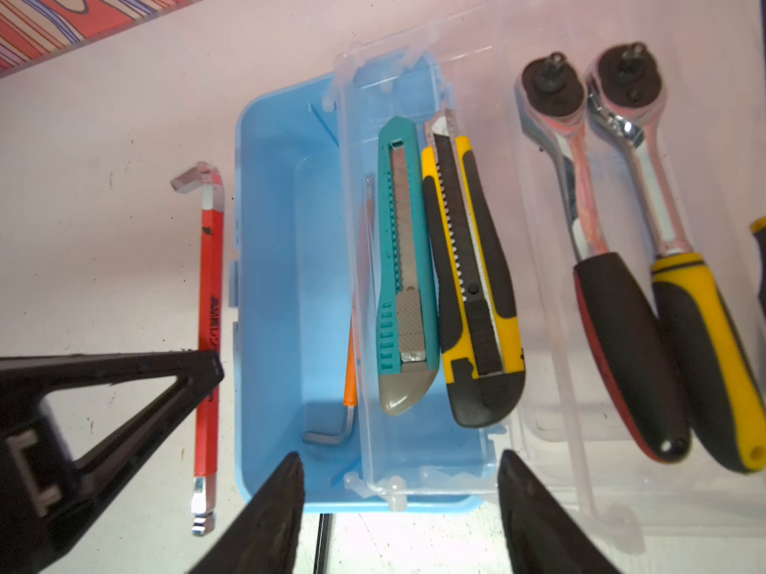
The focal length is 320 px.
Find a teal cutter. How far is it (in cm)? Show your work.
Position in the image: (408, 317)
Edges: (399, 117), (410, 407)
Size in the image = √((410 − 399)² + (407 − 117)²) = 290 px
Physical size ≈ 15.5 cm
Distance from the camera = focal length × physical size / size in the image = 320 × 15.5 / 290 = 17.1 cm
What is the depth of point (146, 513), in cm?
29.5
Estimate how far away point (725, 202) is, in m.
0.212
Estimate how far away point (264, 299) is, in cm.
23.9
